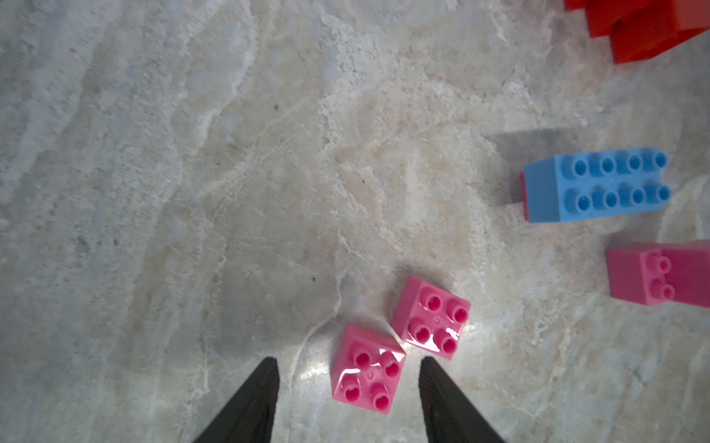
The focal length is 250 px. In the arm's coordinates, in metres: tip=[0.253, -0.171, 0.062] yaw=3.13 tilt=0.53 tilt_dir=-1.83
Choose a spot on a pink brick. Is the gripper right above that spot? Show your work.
Pink brick: pixel (366, 373)
Where the gripper would land: (337, 320)
Offset right in the picture ≈ 0.013 m
Offset up in the picture ≈ -0.021 m
Picture right, in the arm's axes = (cos(yaw), sin(yaw)) = (cos(3.13), sin(3.13)) = (-1.000, 0.012)
Picture up, in the arm's axes = (-sin(yaw), cos(yaw)) = (-0.012, -1.000)
Move = offset right × picture right + offset up × picture up = 0.013 × (-1.000, 0.012) + (-0.021) × (-0.012, -1.000) = (-0.013, 0.021) m
Target = tip + move = (0.253, -0.171) + (-0.013, 0.021) = (0.240, -0.150) m
Distance to move = √((-0.013)² + 0.021²) = 0.025 m
Lined up (within 0.02 m)? 0.025 ≥ 0.02, so no
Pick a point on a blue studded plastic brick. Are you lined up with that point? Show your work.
Blue studded plastic brick: pixel (580, 186)
Where the gripper would land: (337, 320)
Offset right in the picture ≈ 0.120 m
Offset up in the picture ≈ 0.069 m
Picture right, in the arm's axes = (cos(yaw), sin(yaw)) = (cos(3.13), sin(3.13)) = (-1.000, 0.012)
Picture up, in the arm's axes = (-sin(yaw), cos(yaw)) = (-0.012, -1.000)
Move = offset right × picture right + offset up × picture up = 0.120 × (-1.000, 0.012) + 0.069 × (-0.012, -1.000) = (-0.121, -0.068) m
Target = tip + move = (0.253, -0.171) + (-0.121, -0.068) = (0.132, -0.239) m
Distance to move = √((-0.121)² + (-0.068)²) = 0.139 m
Lined up (within 0.02 m)? 0.139 ≥ 0.02, so no
